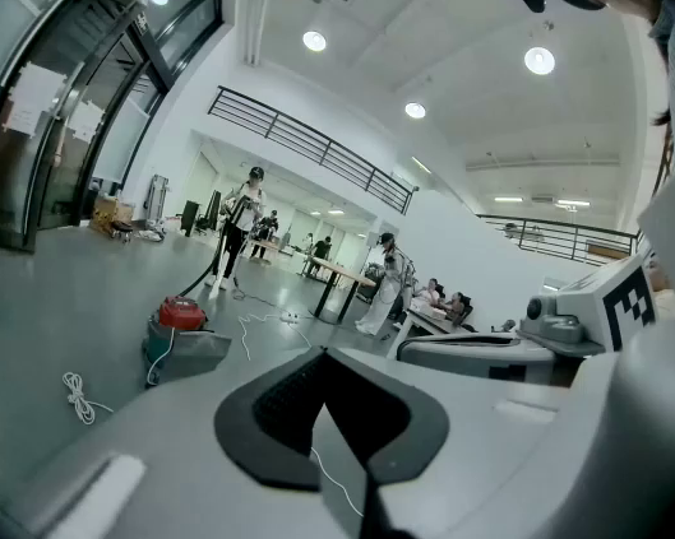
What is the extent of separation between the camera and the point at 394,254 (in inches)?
107.57

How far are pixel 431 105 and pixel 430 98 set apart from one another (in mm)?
239

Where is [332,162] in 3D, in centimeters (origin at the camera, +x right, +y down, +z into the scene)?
(-10.3, -280.0, 458.8)

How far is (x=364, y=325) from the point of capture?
2.97 m

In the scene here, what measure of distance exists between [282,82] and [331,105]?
146.9cm

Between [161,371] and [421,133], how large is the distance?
767.6 cm

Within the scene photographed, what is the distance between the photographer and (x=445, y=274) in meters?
4.26

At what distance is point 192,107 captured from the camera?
8.025 feet

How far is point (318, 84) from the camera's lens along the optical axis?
3.75 metres

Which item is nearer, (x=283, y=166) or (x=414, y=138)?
(x=283, y=166)

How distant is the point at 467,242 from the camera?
3.98 metres

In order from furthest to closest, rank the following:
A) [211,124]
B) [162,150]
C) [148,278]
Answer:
[211,124] > [162,150] > [148,278]

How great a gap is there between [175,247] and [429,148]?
7.71 m

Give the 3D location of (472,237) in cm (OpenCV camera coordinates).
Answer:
(308.1, -67.8, 389.5)

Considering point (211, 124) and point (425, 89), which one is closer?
point (211, 124)

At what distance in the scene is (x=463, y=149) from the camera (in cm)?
527.5

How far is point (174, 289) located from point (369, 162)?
563.2 cm

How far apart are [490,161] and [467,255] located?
14.191 ft

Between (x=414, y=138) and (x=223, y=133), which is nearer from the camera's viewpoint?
(x=223, y=133)

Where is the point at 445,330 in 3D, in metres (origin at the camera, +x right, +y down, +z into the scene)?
(0.915, 0.523, 1.503)

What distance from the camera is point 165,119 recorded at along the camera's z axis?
6.301 feet

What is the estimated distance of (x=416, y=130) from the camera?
5.14m

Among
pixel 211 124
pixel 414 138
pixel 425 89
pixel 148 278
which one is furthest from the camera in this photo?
pixel 414 138
